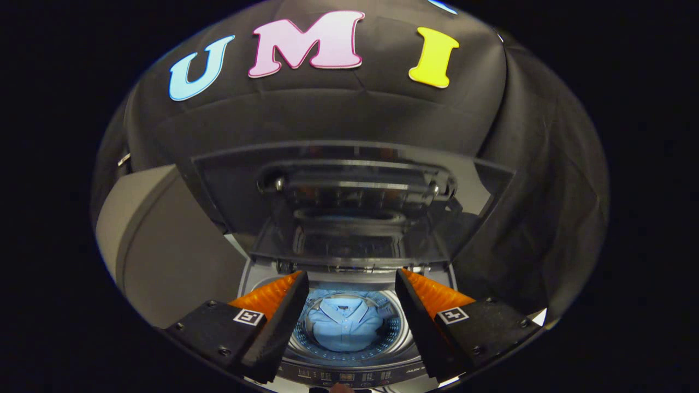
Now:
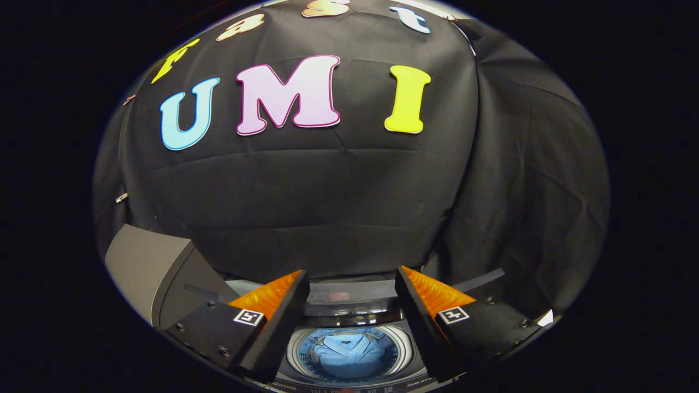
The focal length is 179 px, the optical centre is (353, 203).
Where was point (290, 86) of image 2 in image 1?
[309, 34]
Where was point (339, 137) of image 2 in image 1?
[359, 79]
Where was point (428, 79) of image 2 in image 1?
[456, 45]
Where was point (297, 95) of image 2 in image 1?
[316, 40]
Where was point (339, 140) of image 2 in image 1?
[358, 81]
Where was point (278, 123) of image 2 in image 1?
[294, 64]
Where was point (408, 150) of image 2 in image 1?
[431, 102]
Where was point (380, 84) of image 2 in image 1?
[406, 39]
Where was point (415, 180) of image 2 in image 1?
[436, 134]
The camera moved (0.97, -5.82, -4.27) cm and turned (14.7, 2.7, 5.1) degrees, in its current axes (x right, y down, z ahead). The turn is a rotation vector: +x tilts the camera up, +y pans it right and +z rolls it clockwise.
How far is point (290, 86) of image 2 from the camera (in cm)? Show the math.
Same point in image 1: (309, 34)
Lens distortion: too large to triangulate
Depth by eye ≈ 42.2 cm
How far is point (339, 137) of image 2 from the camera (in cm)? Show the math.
Same point in image 1: (359, 79)
Lens distortion: too large to triangulate
Depth by eye ≈ 55.3 cm
